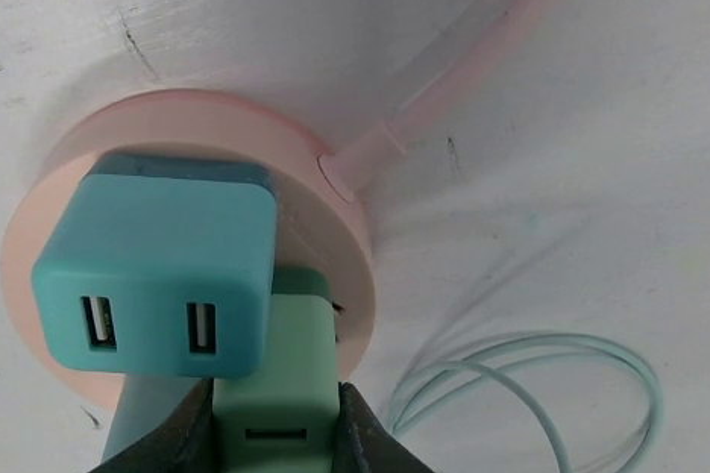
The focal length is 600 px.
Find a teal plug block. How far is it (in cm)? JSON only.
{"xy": [160, 282], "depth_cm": 10.1}
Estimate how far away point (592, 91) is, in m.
0.149
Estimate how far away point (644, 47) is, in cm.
14.2
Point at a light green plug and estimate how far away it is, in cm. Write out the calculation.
Pixel: (275, 367)
Edge pixels: (212, 406), (337, 398)
Apparent size = √((337 - 212)² + (406 - 398)²) = 125 px
Physical size ≈ 2.5 cm
Depth = focal length × physical size / apparent size = 600 × 2.5 / 125 = 12.0 cm
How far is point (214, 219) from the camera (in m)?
0.110
